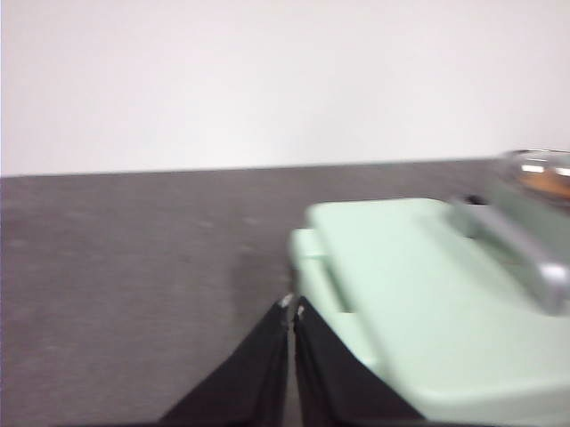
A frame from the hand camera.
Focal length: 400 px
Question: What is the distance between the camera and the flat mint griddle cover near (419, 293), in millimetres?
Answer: ~318 millimetres

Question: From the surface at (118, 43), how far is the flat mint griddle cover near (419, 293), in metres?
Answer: ~0.573 metres

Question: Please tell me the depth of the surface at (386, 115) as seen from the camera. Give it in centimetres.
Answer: ~76.5 centimetres

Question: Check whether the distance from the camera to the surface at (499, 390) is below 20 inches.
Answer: yes

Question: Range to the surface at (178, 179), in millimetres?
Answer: ~698 millimetres

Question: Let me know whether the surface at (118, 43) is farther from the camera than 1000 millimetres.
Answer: no

